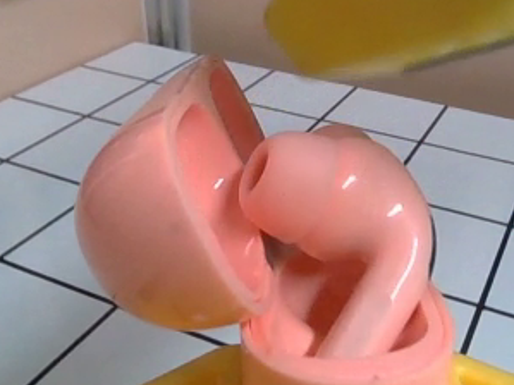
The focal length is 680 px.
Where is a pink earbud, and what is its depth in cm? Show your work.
Pixel: (327, 189)
Opposite edges: (297, 135), (399, 333)
Span in the image = √((399 - 297)² + (333 - 135)²) = 223 px
Real span ≈ 2.4 cm
Depth = focal length × real span / span in the image = 680 × 2.4 / 223 = 7.3 cm
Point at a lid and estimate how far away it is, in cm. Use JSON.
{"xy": [167, 238], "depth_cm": 7.1}
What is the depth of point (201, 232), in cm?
7.1
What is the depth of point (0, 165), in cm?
55.9
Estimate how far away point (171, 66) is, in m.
0.772
